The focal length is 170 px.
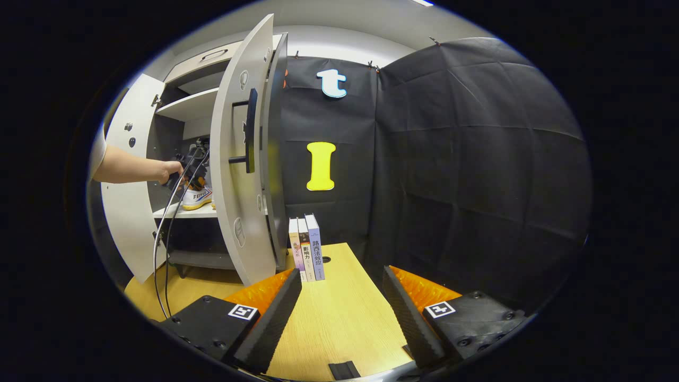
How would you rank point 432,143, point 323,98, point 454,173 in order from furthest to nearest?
point 323,98 → point 432,143 → point 454,173

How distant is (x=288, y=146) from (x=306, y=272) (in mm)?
692

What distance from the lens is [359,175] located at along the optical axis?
1.046 meters

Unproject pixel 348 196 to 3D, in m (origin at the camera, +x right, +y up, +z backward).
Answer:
(0.050, -0.008, -1.044)

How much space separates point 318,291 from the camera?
1.638 ft

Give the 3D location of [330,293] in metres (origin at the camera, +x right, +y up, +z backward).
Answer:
(-0.032, -0.378, -0.493)

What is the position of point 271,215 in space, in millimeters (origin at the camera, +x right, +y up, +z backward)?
(-187, -63, -437)

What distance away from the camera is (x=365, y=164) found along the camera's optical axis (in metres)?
1.046

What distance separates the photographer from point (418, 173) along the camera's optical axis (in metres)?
0.768

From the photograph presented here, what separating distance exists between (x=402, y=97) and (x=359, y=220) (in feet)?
3.028

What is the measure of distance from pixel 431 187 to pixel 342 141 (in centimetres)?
57.3

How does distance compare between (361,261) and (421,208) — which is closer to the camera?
(421,208)

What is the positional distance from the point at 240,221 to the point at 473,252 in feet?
2.582

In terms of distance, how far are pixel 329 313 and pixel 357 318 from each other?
85mm

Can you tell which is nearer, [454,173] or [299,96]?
[454,173]

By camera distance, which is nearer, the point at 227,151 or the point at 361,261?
the point at 227,151

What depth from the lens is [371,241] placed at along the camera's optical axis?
1.141m

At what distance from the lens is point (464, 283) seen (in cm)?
50.6

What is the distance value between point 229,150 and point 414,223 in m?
0.853

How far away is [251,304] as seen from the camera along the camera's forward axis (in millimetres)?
73

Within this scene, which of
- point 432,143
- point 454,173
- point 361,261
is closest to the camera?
point 454,173

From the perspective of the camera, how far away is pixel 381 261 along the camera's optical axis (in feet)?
3.467

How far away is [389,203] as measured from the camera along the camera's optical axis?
973 millimetres
